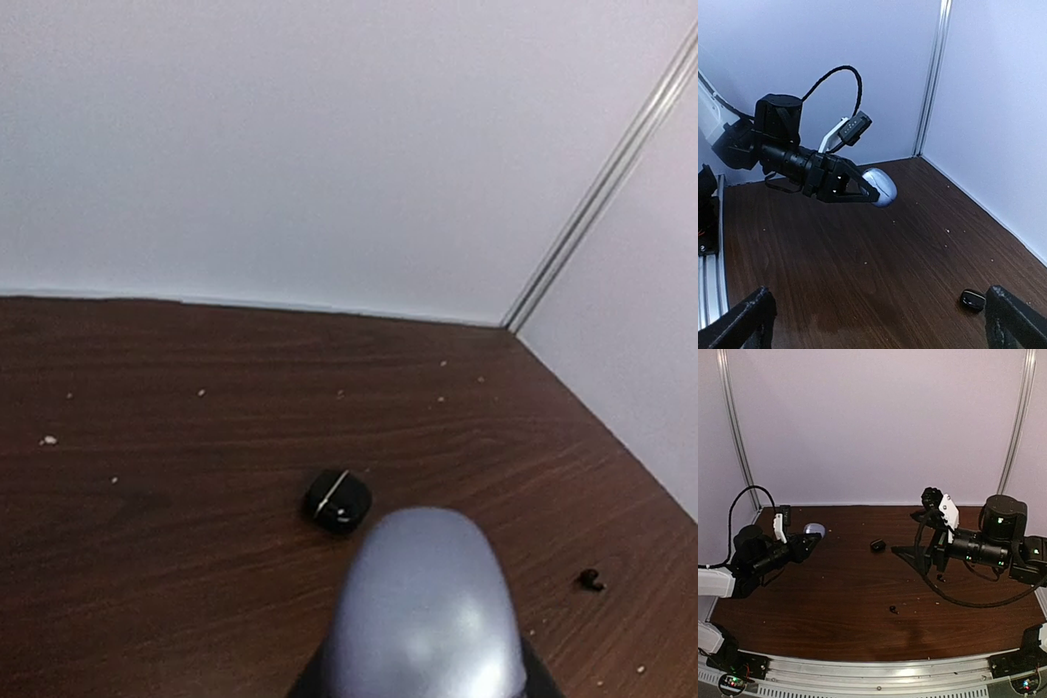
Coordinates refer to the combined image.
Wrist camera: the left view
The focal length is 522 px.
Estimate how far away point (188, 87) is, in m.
0.369
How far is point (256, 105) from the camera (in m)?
0.420
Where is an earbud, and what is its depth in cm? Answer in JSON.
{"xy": [588, 582], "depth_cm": 45.3}
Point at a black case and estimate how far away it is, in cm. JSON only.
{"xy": [337, 500], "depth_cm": 36.0}
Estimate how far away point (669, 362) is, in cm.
77.7
